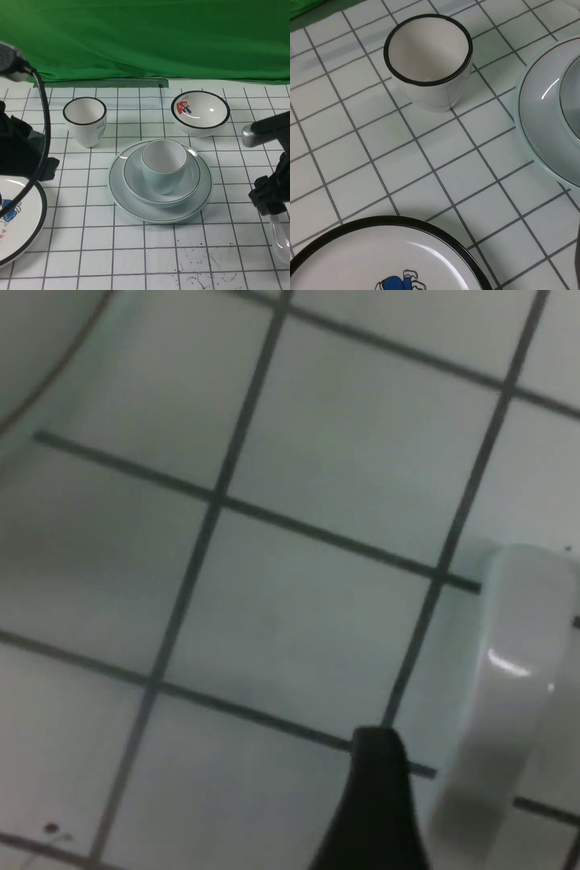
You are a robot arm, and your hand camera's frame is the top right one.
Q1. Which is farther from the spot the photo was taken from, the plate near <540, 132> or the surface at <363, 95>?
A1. surface at <363, 95>

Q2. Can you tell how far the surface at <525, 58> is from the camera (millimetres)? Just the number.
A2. 391

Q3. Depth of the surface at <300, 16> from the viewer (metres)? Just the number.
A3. 0.444

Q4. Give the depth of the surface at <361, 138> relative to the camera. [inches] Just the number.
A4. 14.5

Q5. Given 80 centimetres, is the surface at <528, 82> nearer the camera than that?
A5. Yes.

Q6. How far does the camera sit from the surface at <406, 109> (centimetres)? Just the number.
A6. 37.8

